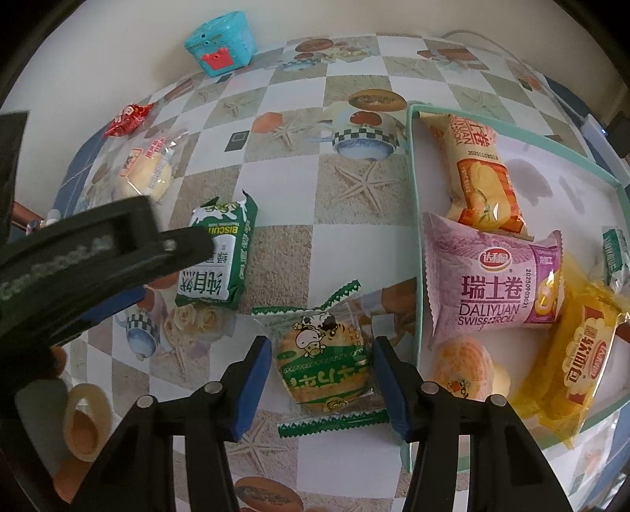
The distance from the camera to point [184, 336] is 0.155 m.
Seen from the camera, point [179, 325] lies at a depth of 0.158 m.
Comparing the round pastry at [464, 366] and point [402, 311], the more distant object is point [402, 311].
